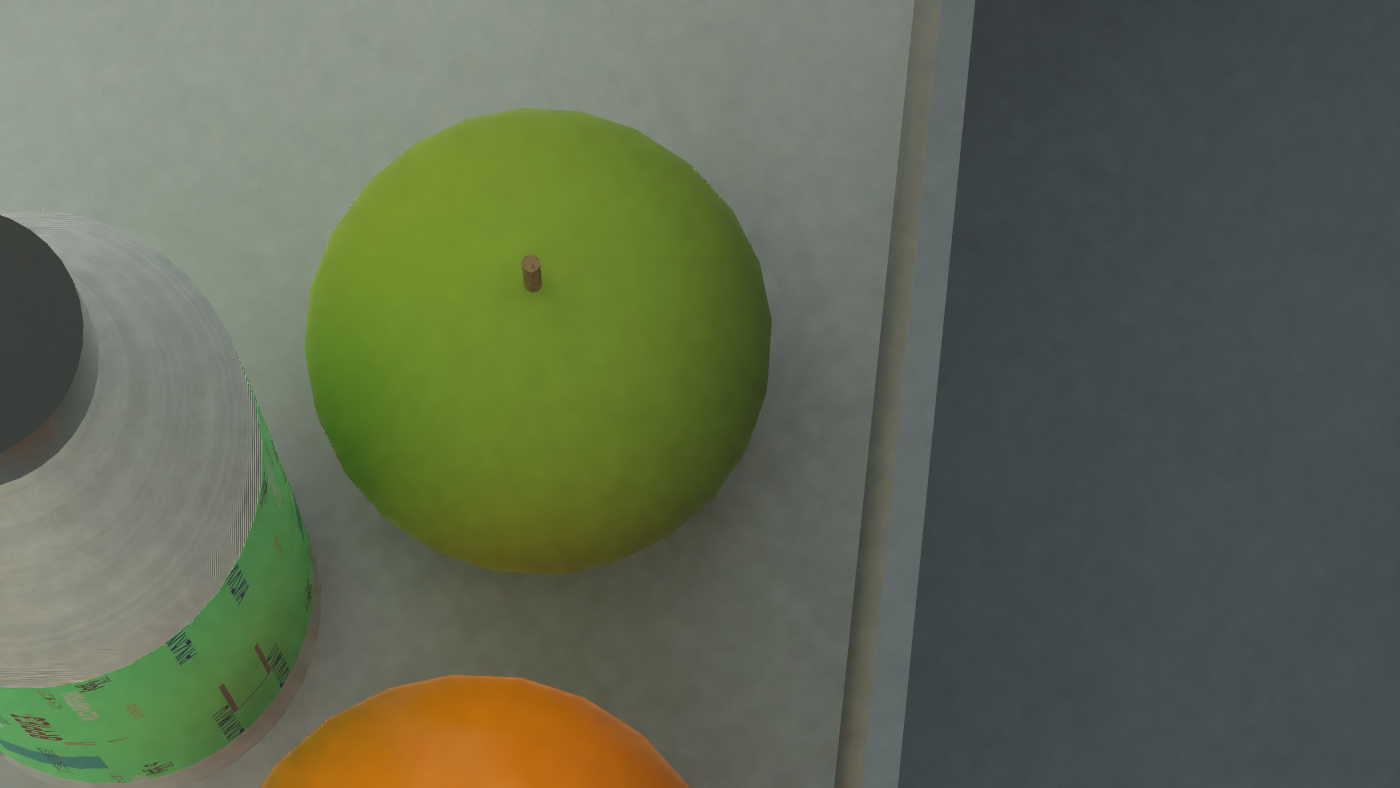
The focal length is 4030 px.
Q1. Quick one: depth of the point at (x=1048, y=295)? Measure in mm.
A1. 617

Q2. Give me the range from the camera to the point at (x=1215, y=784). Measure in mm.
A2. 599

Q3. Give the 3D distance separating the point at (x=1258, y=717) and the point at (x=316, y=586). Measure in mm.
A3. 142

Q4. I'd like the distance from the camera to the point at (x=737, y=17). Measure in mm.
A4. 630

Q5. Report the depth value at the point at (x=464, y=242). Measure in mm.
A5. 558

